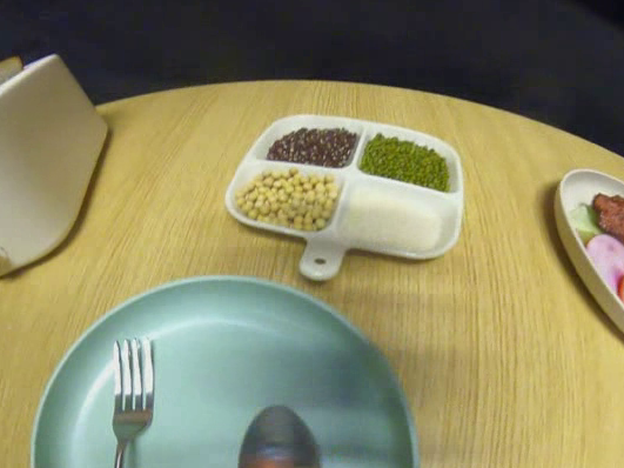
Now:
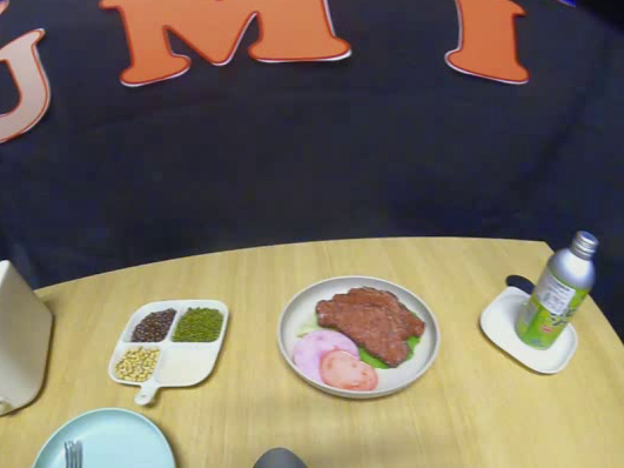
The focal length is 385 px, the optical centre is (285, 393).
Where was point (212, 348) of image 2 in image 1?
[447, 202]
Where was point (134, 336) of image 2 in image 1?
[275, 155]
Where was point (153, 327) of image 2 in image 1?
[315, 146]
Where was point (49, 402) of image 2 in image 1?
[87, 256]
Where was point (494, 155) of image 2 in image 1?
out of view
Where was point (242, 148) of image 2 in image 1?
out of view
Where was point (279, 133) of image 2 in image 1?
out of view
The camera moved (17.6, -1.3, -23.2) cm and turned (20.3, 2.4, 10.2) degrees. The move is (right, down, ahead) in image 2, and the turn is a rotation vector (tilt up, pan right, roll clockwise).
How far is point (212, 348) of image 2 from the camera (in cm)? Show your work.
In image 1: (447, 202)
Lens distortion: too large to triangulate
Depth ≈ 49.7 cm
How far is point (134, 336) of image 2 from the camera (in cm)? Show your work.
In image 1: (275, 155)
Lens distortion: too large to triangulate
Depth ≈ 53.2 cm
